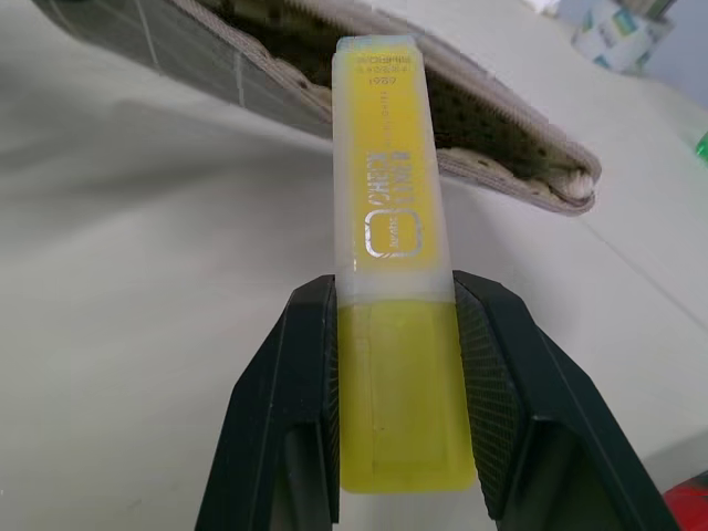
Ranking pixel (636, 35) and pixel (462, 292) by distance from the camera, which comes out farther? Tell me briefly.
It's pixel (636, 35).
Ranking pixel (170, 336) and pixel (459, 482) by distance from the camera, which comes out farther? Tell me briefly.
It's pixel (170, 336).
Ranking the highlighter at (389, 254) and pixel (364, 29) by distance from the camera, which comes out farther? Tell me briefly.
It's pixel (364, 29).
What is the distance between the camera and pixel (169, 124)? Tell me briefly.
Around 221 mm.
